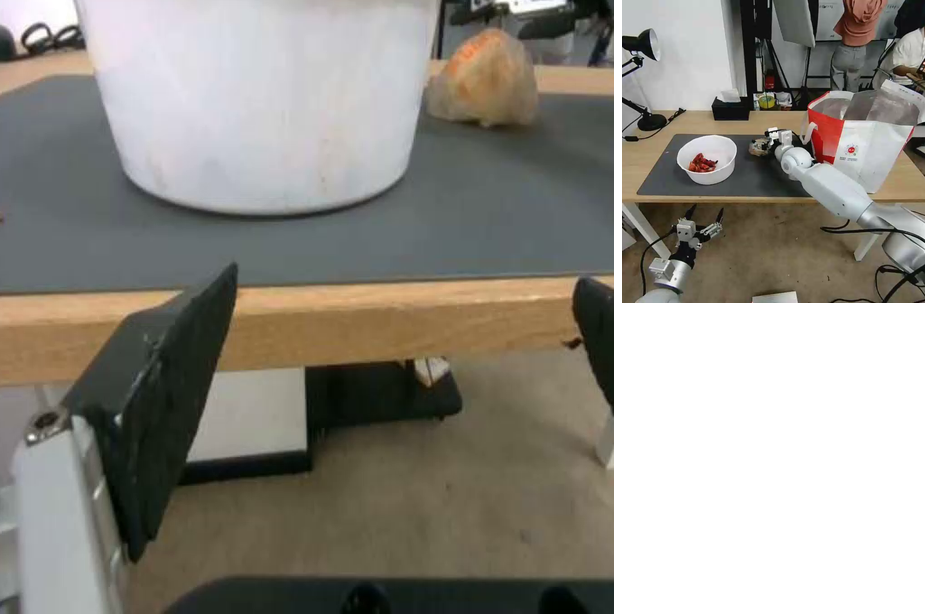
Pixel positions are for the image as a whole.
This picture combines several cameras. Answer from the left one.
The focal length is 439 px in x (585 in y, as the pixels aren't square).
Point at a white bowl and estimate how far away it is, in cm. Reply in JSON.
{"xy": [263, 82], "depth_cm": 20.9}
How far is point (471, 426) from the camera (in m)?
1.246
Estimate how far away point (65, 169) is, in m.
0.289
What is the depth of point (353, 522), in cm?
102.3
